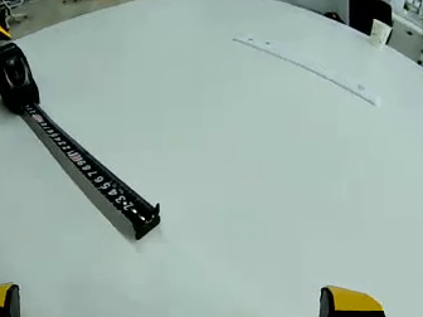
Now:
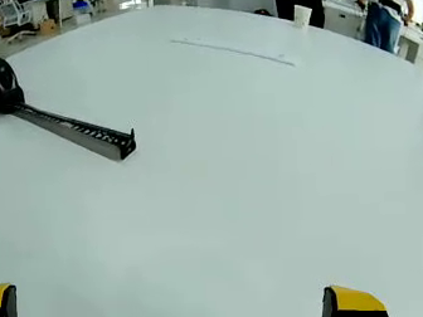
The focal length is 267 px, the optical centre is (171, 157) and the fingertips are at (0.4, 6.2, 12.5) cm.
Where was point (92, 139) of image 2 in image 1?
[102, 196]
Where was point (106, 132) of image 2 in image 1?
[123, 191]
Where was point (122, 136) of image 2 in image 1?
[144, 206]
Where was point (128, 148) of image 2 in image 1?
[148, 225]
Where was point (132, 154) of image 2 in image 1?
[152, 231]
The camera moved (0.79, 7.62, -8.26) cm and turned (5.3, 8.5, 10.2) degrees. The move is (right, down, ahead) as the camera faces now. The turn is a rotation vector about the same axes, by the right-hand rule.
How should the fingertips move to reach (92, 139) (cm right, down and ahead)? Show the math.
Same point in image 1: (102, 196)
Lens distortion: small
Corrected for the turn = (102, 196) rotated by (-5.3, -8.5, -10.2) degrees = (67, 240)
Shift in y = 240 - 139 = 101 px
Pixels from centre = 240 - 157 = 83 px
Depth = (focal length * move down - pixels from centre * move ahead) / shift = (267 * 7.62 - 83 * (-8.26)) / 101 = (2034.54 - (-685.58)) / 101 = 2720.12 / 101 = 26.9 cm
Right of the camera: about -8.2 cm
Down from the camera: about -1.9 cm
From the fingertips = (right, down, depth) - fingertips = (-8.2, -1.9, 26.9) - (0.4, 6.2, 12.5) = (-8.6, -8.1, 14.4) cm
Between the fingers? no
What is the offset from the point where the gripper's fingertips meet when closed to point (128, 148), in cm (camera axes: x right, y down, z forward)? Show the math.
Same point in image 1: (148, 225)
Lens distortion: small
Corrected for the turn = (148, 225) rotated by (-5.3, -8.5, -10.2) degrees = (122, 261)
Shift in y = 261 - 148 = 113 px
Pixels from centre = 261 - 157 = 104 px
Depth = (focal length * move down - pixels from centre * move ahead) / shift = (267 * 7.62 - 104 * (-8.26)) / 113 = (2034.54 - (-859.04)) / 113 = 2893.58 / 113 = 25.6 cm
Right of the camera = (x - centre x) * depth / focal length = (128 - 171) * 25.6 / 267 = -4.1 cm
Down from the camera = (y - centre y) * depth / focal length = (148 - 157) * 25.6 / 267 = -0.9 cm
From the fingertips = (right, down, depth) - fingertips = (-4.1, -0.9, 25.6) - (0.4, 6.2, 12.5) = (-4.5, -7.1, 13.1) cm
Between the fingers? no
